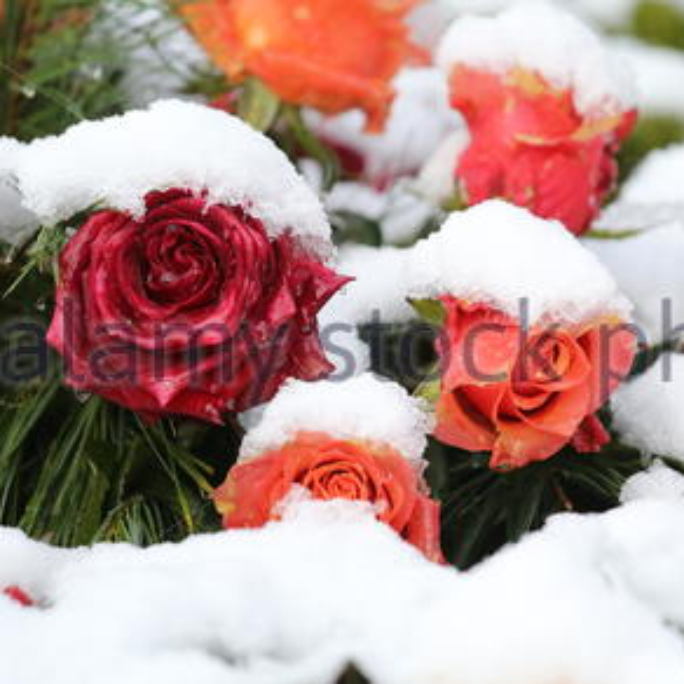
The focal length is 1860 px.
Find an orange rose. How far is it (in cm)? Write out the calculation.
Position in the image: (333, 483)
Opposite edges: (228, 476), (439, 507)
Size in pixels = √((439 − 228)² + (507 − 476)²) = 213 px
Physical size ≈ 5.5 cm
Distance from the camera = focal length × physical size / size in pixels = 1860 × 5.5 / 213 = 48.0 cm
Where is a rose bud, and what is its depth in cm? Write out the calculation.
Position in the image: (188, 308)
Opposite edges: (57, 301), (317, 312)
Size in pixels = √((317 − 57)² + (312 − 301)²) = 260 px
Physical size ≈ 6.8 cm
Distance from the camera = focal length × physical size / size in pixels = 1860 × 6.8 / 260 = 48.6 cm
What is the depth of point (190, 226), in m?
0.485
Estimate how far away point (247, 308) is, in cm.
48.3
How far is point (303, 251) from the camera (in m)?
0.502
